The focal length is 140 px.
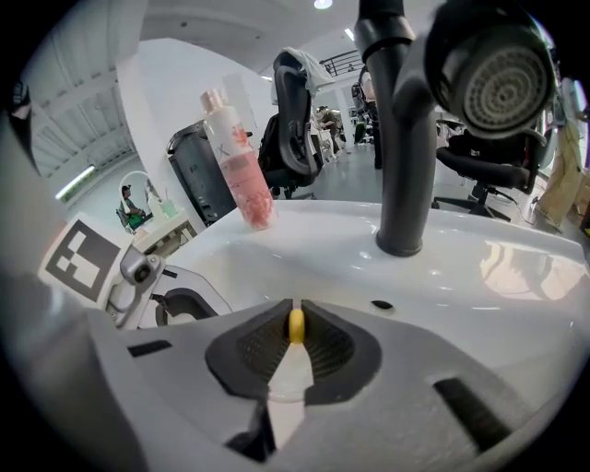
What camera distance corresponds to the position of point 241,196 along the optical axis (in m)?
0.187

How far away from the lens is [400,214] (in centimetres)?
9.3

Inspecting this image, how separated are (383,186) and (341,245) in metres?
0.071

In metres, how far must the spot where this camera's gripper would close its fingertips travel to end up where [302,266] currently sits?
0.042

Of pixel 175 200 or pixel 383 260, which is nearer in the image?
pixel 383 260

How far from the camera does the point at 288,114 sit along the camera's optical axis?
2.057 ft

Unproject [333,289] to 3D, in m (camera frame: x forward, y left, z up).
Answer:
(0.129, -0.033, -0.059)

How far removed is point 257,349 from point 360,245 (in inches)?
4.87

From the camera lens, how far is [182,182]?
1.111 m

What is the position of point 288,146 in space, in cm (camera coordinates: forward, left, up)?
(72.5, 6.6, 49.0)

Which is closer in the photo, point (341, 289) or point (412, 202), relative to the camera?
point (412, 202)

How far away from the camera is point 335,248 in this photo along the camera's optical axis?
142 mm

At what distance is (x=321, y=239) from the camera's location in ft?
0.520

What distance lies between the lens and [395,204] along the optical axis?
9.3cm

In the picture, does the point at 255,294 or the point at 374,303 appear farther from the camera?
the point at 255,294

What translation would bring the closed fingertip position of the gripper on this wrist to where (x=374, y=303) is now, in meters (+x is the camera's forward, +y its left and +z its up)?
(0.003, -0.076, -0.014)

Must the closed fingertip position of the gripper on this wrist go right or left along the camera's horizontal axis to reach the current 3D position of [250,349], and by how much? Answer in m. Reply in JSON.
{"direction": "left", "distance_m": 0.017}

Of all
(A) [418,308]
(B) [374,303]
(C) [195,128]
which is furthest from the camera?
(C) [195,128]

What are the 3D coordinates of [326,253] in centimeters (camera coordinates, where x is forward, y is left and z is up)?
(14.0, -2.8, -2.4)

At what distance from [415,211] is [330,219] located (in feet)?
0.346

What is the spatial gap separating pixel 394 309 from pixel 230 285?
0.233 metres

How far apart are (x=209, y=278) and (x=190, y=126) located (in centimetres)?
128.4

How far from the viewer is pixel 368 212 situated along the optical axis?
16.6 cm

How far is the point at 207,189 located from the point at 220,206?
19.0 cm

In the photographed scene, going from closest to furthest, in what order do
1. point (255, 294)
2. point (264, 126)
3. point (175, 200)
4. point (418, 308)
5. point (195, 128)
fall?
point (418, 308) → point (255, 294) → point (195, 128) → point (175, 200) → point (264, 126)

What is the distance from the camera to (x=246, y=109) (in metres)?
1.505

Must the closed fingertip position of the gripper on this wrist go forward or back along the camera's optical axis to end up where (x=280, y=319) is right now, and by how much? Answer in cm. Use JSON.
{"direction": "back", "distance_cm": 2.1}
